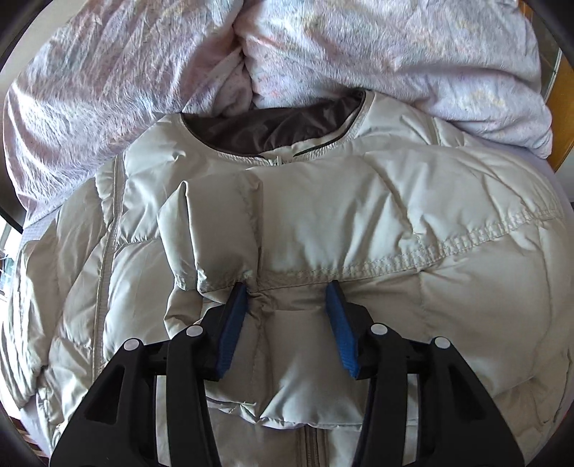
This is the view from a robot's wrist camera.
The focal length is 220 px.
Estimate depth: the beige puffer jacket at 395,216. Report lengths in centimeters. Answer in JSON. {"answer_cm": 11}
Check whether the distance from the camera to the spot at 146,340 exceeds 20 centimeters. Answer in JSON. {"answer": false}
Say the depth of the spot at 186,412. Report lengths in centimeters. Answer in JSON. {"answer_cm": 4}
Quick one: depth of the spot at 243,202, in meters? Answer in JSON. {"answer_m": 0.12}
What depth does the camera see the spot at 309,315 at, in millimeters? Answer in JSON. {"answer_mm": 104}
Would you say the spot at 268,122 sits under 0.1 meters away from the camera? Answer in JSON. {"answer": false}
